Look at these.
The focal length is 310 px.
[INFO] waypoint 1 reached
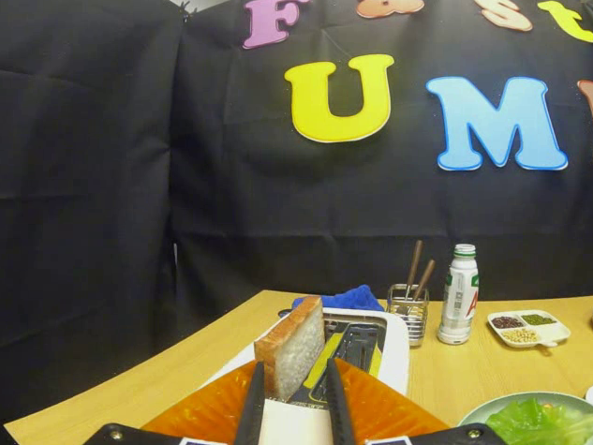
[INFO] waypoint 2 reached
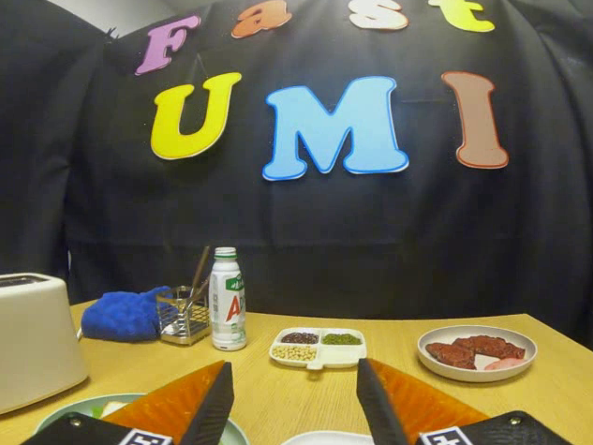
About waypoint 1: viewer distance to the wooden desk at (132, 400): 322mm
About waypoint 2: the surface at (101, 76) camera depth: 984mm
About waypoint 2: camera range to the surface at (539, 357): 341mm
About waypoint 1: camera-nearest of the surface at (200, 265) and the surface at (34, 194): the surface at (34, 194)
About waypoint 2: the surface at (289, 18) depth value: 792mm
